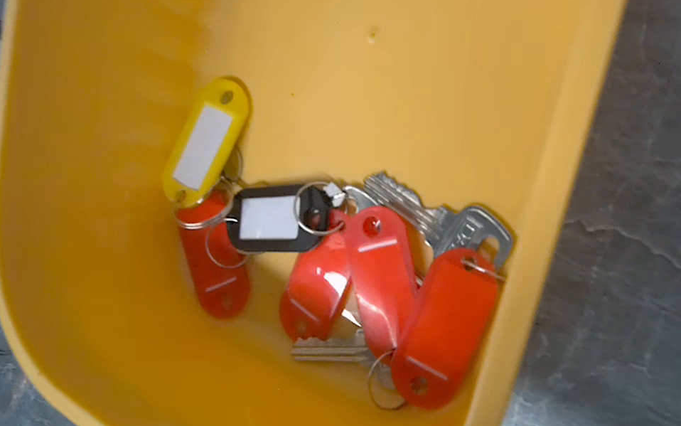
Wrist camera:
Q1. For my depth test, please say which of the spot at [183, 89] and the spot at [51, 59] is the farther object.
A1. spot at [183, 89]

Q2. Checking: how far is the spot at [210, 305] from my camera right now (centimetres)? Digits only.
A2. 19.2

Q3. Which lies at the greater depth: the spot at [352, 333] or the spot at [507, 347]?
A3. spot at [352, 333]

